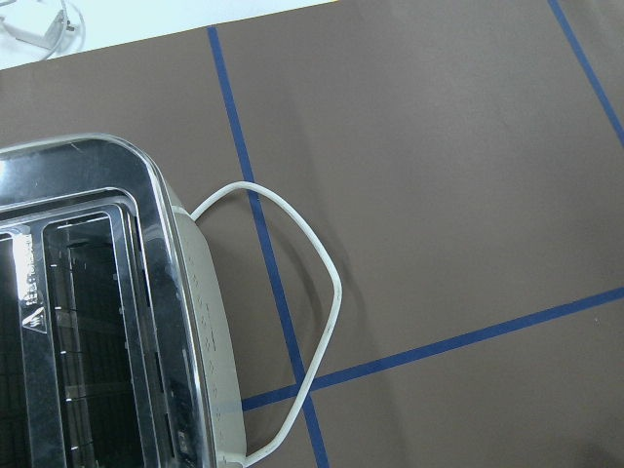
1. What depth would a depth sensor at the camera report for point column 574, row 329, in centimeters? A rough figure will do.
43
2. Is point column 168, row 380 more distant from the camera than 60 centimeters? Write 1 for yes and 0 for no.
0
3. Looking at this photo, is point column 127, row 142 farther from the camera than point column 344, row 181? Write 1 for yes and 0 for no.
0
4. Where along the depth axis is point column 609, row 238, counting from the camera, in centimeters? A rough figure will do.
46
5. how far away is point column 609, row 238 from point column 127, row 142
(in centimeters) A rough figure will do.
46
6. Looking at this photo, what's the depth of point column 333, row 316, in centimeters? A rough figure will do.
42
